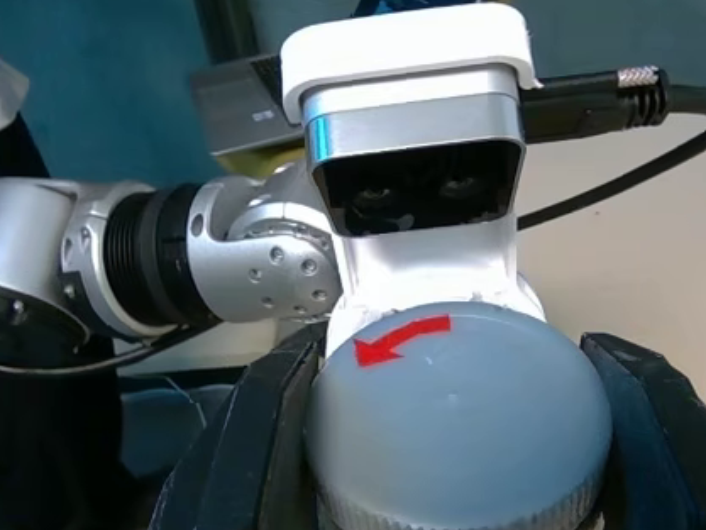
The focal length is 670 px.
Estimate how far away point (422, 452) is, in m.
0.097
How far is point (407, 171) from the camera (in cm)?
15.6
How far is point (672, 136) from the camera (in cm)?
61.3
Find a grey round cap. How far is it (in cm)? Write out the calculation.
Location: (461, 427)
Edge pixels: (307, 436), (610, 436)
Apparent span = 610 − 307 = 303 px
Real span ≈ 4.6 cm
Depth = focal length × real span ÷ apparent span = 670 × 4.6 ÷ 303 = 10.2 cm
